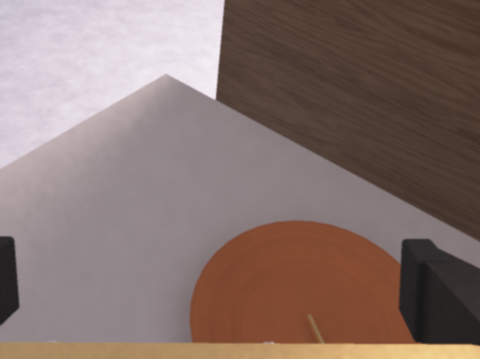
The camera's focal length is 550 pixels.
Q: Robot, how far up or down in your own frame do you need to shift to line up with the plate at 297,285? (Unit: m)
A: down by 0.134m
Q: Looking at the gripper, is the plate off to its left or its right?
A: right
Q: displacement to the driver bit, fingertip origin, gripper axes
(Unit: m)
A: right by 0.048m, down by 0.154m, forward by 0.265m
Q: Using the camera on my hand, how far up or down is the spot at 381,287 from where I point? (Unit: m)
A: down by 0.136m
Q: whats the distance gripper tips -> the spot at 127,176
(Unit: m)
A: 0.417m
Q: What's the distance between the gripper's fingertips and the spot at 451,244? (Unit: m)
A: 0.438m
Q: By how much should the gripper move forward to bring its tips level with the plate? (Unit: m)
A: 0.306m
